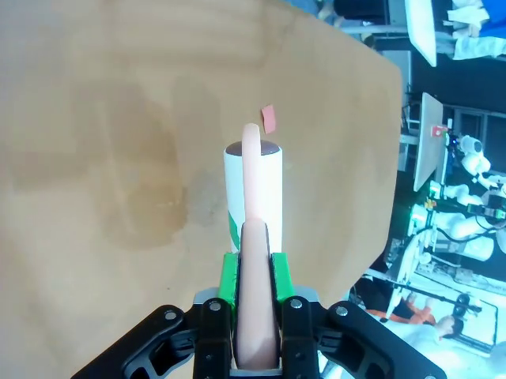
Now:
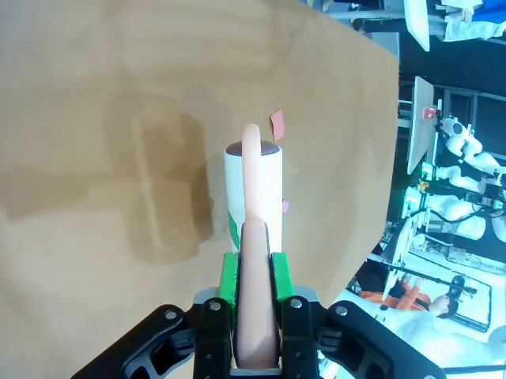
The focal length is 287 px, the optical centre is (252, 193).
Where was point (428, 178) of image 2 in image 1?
[436, 197]
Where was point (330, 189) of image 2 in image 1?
[324, 189]
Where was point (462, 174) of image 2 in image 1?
[470, 193]
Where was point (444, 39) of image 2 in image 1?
[454, 57]
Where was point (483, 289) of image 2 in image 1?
[489, 310]
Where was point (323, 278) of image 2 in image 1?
[318, 281]
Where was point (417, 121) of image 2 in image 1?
[425, 138]
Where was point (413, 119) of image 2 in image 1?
[420, 136]
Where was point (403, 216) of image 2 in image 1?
[409, 234]
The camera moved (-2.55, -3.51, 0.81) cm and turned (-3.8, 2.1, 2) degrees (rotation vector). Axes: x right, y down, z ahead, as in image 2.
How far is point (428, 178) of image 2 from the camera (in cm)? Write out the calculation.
Match in image 1: (436, 197)
Lens distortion: too large to triangulate
Depth by eye ≈ 218.5 cm
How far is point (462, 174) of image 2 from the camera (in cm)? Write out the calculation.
Match in image 1: (470, 193)
Lens distortion: too large to triangulate
Depth by eye ≈ 206.4 cm
